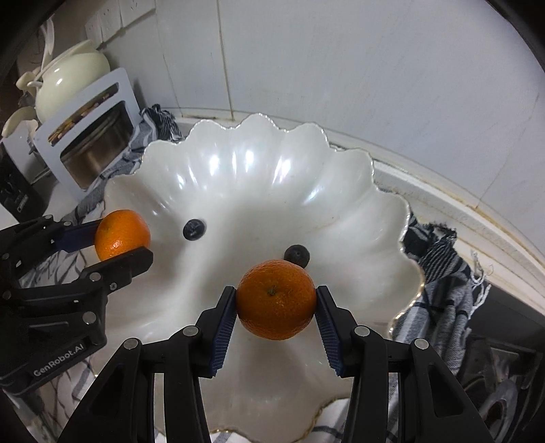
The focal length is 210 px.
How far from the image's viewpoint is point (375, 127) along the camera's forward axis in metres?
0.18

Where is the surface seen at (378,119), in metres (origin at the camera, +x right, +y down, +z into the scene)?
(0.104, -0.116, 0.171)

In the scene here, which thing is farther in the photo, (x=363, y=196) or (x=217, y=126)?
(x=217, y=126)

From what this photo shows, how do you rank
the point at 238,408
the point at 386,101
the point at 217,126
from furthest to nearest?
the point at 217,126 > the point at 386,101 > the point at 238,408

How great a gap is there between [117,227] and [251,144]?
0.16 metres

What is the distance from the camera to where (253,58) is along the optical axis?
0.549 feet

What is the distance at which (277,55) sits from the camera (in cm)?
15.6

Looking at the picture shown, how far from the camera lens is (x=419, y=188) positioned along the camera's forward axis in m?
0.19

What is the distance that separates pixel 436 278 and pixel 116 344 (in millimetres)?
276

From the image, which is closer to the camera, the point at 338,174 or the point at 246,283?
the point at 246,283

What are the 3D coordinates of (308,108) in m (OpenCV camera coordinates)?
(0.036, -0.137, 0.199)

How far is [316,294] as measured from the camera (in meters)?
0.11

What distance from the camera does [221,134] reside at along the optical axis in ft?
0.69

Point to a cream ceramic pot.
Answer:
[73, 73]

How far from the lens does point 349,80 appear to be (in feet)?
0.50

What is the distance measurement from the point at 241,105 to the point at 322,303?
246 mm

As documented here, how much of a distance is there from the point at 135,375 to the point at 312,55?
0.25 metres

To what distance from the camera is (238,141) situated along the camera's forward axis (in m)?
0.21

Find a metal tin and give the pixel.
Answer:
(92, 136)
